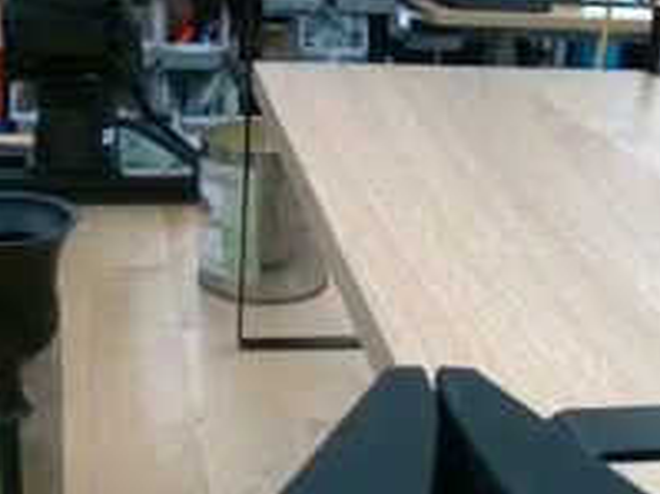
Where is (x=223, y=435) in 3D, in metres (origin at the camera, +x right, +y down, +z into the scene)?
(-0.046, 0.082, 0.471)

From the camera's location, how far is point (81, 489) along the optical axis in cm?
42.6

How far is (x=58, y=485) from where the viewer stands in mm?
394

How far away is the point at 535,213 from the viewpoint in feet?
1.06

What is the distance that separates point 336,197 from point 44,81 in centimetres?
45.5

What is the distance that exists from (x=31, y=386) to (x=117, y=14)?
1.289 feet

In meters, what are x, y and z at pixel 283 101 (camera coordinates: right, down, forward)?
(-0.019, -0.061, 0.450)

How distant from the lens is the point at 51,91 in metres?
0.73

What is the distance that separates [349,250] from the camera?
0.929 ft

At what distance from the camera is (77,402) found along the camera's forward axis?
49.1cm

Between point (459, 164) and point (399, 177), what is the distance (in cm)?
3.0

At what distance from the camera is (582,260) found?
0.948ft

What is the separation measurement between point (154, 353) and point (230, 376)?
0.149 feet

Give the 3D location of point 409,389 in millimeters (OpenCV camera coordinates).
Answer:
(7, 13, 99)

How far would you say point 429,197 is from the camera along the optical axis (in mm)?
335

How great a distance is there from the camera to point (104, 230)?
706 mm
